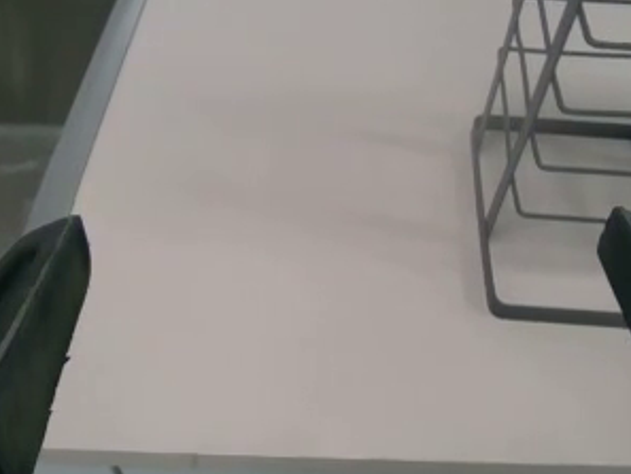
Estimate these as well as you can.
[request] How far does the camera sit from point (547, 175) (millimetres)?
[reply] 420 millimetres.
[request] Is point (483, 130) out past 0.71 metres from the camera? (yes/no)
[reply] No.
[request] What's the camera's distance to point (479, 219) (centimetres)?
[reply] 39.2 centimetres.
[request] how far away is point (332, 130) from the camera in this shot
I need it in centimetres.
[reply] 44.4 centimetres.
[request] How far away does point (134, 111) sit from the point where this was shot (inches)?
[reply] 17.7 inches.
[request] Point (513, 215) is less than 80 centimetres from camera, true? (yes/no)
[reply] Yes.
